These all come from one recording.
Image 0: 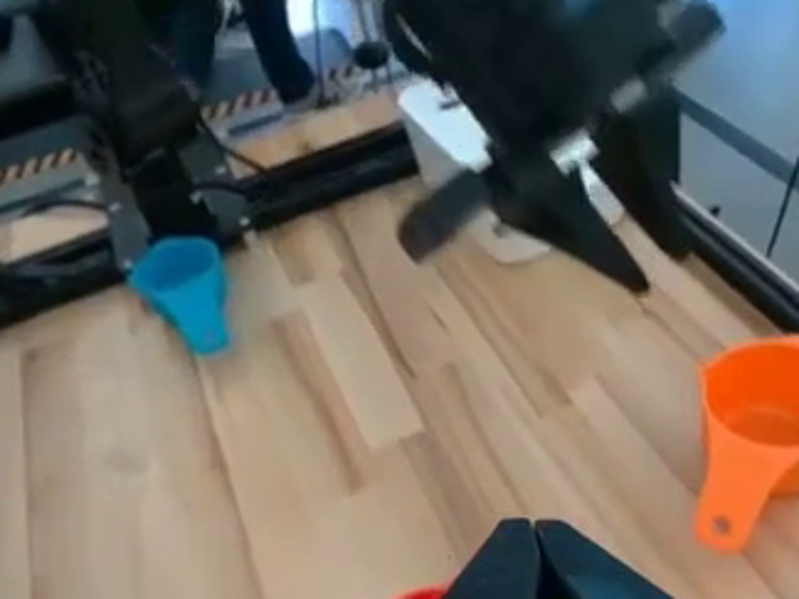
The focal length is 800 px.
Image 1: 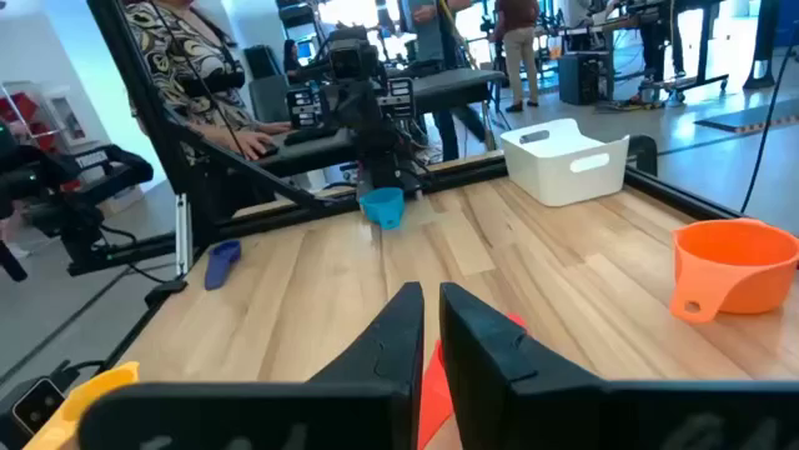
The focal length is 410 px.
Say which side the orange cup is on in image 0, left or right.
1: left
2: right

2: right

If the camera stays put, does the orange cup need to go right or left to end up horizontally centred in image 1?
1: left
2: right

1: left

